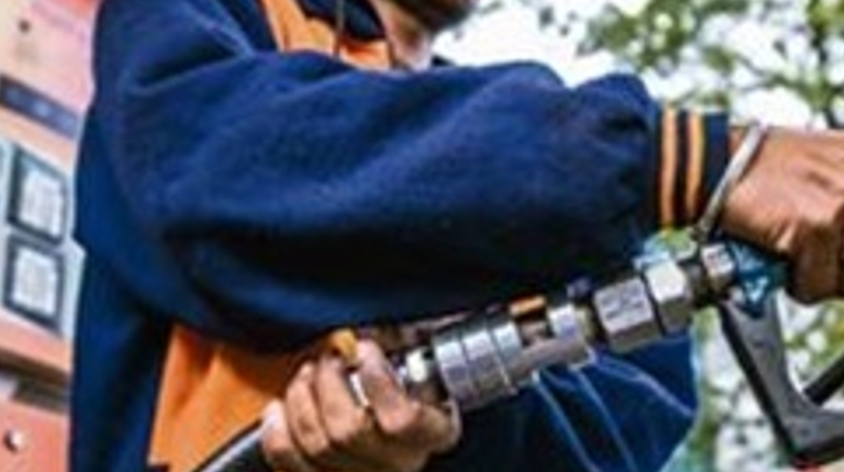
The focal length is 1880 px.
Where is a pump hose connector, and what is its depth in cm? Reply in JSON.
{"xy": [565, 326], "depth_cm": 114.8}
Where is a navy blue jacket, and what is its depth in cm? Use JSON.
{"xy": [288, 260], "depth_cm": 121.4}
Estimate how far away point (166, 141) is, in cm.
125.4
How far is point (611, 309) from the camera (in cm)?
114.5
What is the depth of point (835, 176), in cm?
109.8
